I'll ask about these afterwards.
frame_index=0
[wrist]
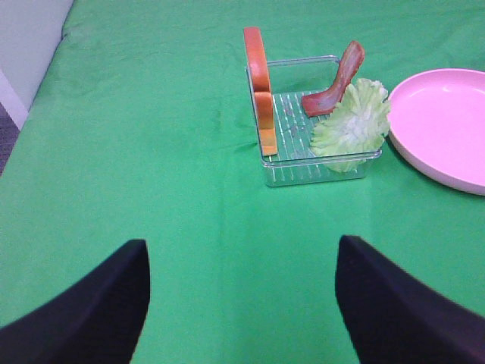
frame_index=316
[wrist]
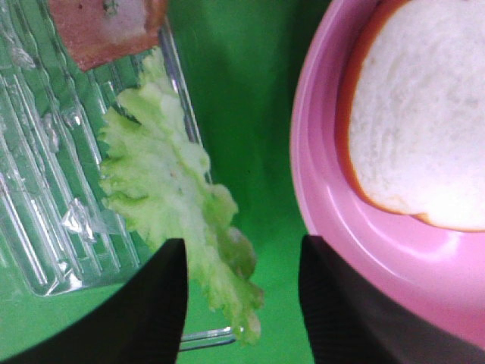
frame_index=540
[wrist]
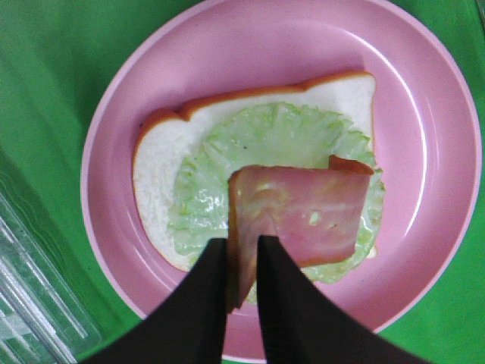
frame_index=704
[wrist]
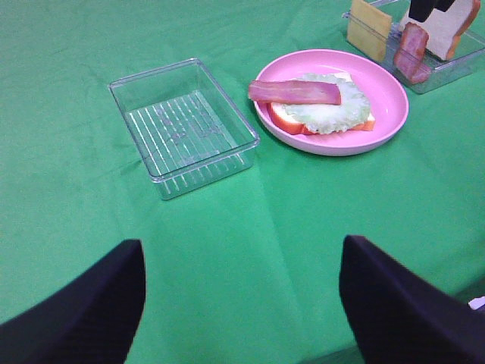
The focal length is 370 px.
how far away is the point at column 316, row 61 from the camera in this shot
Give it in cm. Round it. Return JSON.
{"value_cm": 58}
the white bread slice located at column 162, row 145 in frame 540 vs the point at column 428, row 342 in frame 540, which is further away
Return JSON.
{"value": "point at column 428, row 342 in frame 540"}
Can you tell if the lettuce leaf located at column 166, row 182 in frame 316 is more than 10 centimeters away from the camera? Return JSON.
{"value": true}
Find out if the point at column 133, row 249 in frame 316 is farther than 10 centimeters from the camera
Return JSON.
{"value": true}
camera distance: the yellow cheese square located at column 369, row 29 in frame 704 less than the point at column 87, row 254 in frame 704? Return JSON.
{"value": false}
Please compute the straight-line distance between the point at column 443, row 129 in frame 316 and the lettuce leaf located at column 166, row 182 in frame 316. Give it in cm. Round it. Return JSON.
{"value_cm": 12}
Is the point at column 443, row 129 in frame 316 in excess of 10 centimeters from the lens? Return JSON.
{"value": true}
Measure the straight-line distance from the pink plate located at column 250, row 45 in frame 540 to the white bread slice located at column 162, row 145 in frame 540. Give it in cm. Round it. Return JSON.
{"value_cm": 7}
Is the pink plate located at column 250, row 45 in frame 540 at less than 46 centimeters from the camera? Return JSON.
{"value": true}
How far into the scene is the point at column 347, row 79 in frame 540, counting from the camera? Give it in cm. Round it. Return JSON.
{"value_cm": 19}
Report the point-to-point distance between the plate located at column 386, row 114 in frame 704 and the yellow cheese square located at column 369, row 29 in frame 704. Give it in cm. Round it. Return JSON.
{"value_cm": 16}
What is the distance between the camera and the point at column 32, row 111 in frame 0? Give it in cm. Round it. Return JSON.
{"value_cm": 55}
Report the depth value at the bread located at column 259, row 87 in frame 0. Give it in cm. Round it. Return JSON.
{"value_cm": 40}
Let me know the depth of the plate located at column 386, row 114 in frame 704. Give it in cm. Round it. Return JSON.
{"value_cm": 52}
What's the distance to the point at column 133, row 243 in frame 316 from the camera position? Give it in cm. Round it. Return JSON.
{"value_cm": 20}
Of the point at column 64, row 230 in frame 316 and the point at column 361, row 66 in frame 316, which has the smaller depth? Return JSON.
{"value": "point at column 361, row 66 in frame 316"}
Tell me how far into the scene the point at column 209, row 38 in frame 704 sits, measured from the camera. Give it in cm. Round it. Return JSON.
{"value_cm": 67}
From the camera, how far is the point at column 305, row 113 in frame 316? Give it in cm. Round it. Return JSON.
{"value_cm": 15}
